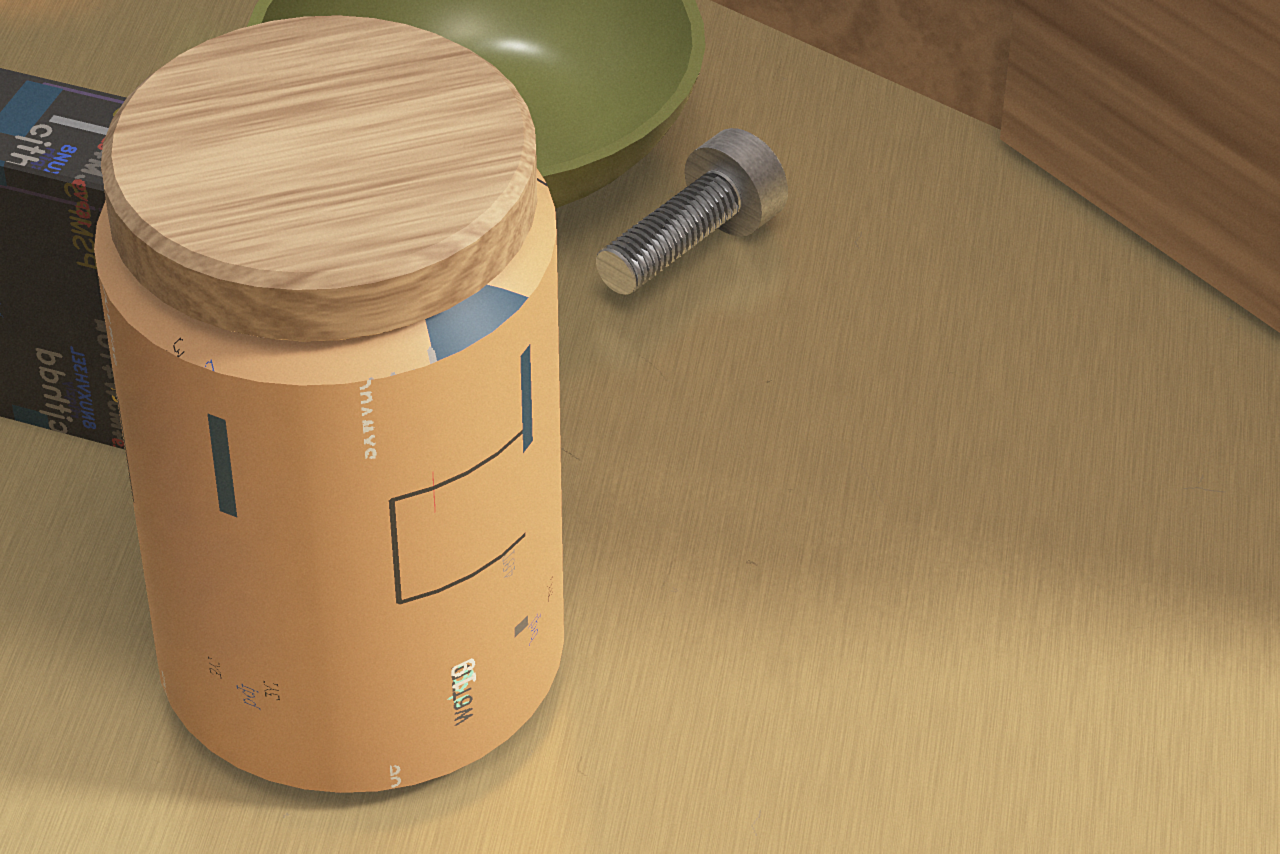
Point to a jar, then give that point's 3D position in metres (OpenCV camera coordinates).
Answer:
[339, 397], at (-0.050, -0.005, 0.511)

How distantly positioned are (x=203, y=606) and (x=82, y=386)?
0.104 meters

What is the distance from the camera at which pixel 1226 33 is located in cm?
65.0

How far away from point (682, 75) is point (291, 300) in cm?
22.7

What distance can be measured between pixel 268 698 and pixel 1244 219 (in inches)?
9.62

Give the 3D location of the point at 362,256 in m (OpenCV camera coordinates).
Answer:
(-0.045, -0.028, 0.501)

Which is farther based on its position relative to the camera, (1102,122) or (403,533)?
(1102,122)

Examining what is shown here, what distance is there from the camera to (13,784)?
589 millimetres

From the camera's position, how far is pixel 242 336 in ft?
1.673

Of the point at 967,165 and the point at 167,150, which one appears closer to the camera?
the point at 167,150

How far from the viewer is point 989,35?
721 mm

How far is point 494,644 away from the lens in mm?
569

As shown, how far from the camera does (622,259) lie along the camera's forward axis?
2.216 feet

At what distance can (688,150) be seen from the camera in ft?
2.393

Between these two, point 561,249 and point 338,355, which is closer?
point 338,355

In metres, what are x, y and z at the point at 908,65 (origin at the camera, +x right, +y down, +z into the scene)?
(0.064, -0.087, 0.742)

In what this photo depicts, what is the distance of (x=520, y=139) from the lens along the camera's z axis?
1.717ft

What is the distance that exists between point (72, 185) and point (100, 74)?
15.0cm
